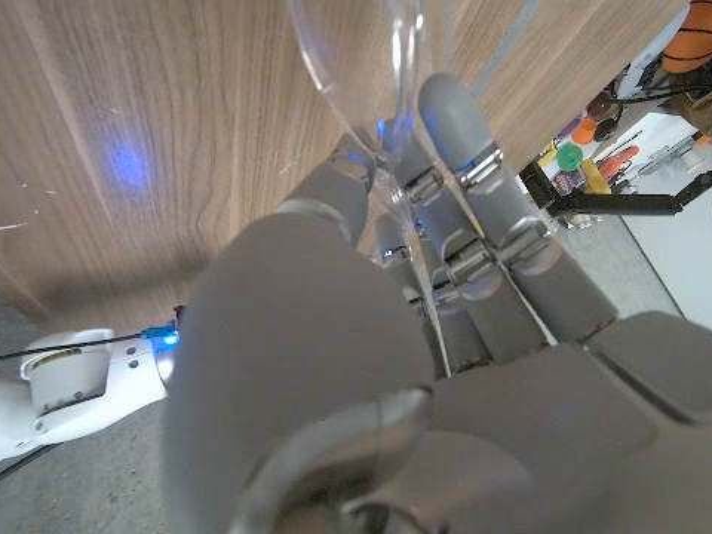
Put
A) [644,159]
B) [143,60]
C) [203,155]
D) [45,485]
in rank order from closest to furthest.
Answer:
1. [143,60]
2. [203,155]
3. [45,485]
4. [644,159]

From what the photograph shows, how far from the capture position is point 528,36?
329 millimetres

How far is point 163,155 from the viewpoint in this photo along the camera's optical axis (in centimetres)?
30.3

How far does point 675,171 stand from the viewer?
1.589m

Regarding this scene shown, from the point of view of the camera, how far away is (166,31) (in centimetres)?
22.7

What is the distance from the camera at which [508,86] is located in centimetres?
38.4

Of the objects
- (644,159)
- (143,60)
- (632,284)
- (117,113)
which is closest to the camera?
(143,60)

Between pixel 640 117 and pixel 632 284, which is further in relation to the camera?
pixel 632 284

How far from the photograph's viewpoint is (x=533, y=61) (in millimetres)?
364

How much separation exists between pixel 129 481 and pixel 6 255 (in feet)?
1.726

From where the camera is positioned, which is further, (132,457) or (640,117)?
(640,117)

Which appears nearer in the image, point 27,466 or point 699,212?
point 27,466

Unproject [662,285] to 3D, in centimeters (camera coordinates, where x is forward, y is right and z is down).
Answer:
(177.6, 186.9, 10.1)

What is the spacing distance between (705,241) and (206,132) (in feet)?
7.822

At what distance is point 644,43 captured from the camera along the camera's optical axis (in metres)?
0.411

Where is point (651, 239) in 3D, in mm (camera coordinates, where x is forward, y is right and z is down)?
(1800, 1811, -157)

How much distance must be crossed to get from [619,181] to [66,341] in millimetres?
2145

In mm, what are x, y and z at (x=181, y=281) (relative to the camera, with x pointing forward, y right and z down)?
(487, -235, 19)

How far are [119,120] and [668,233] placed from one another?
2.468 meters

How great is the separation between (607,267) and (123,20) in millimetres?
2058

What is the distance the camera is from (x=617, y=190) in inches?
67.76

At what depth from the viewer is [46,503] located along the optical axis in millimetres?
634

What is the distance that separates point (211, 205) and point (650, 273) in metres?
2.399
